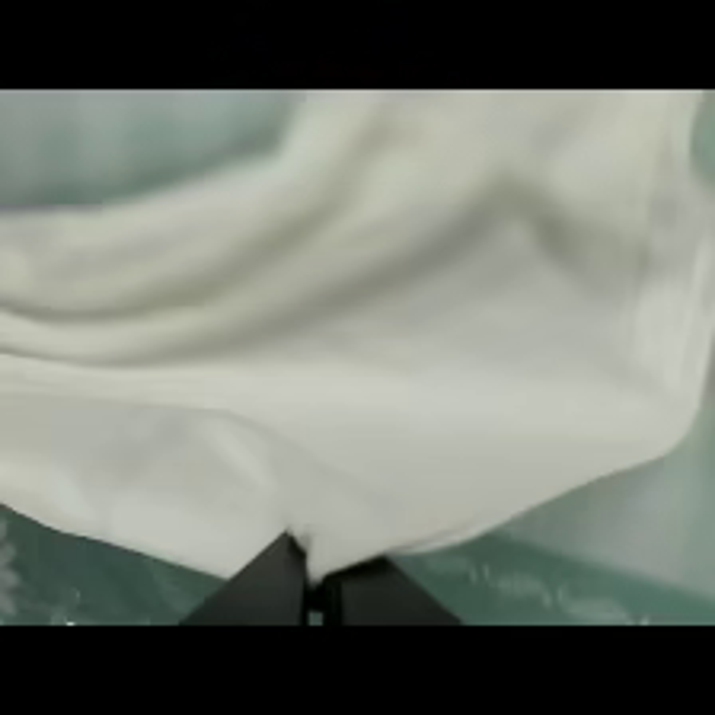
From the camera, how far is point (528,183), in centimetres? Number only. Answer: 29.5
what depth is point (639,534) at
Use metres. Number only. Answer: 0.296
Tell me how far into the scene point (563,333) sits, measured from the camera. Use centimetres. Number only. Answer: 30.7
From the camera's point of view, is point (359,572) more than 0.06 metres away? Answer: yes
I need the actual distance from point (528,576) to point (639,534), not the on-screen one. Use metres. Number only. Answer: 0.052
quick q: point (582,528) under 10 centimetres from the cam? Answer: no
